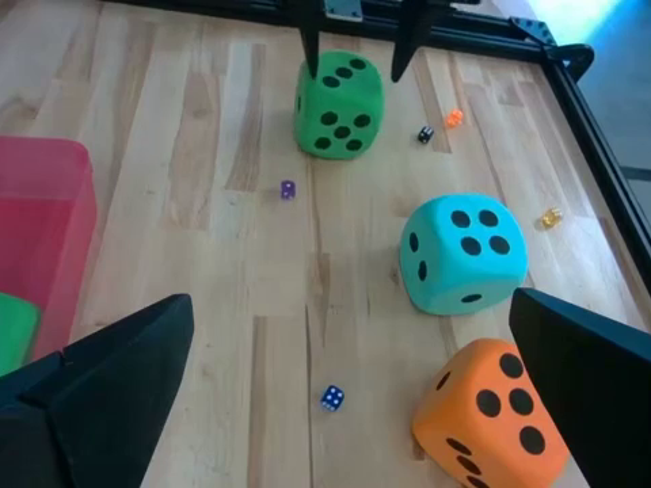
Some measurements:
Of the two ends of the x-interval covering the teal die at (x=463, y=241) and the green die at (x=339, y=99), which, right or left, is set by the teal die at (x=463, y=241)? right
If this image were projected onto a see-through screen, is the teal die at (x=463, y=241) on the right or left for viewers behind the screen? left
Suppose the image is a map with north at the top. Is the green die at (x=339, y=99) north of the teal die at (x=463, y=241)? yes
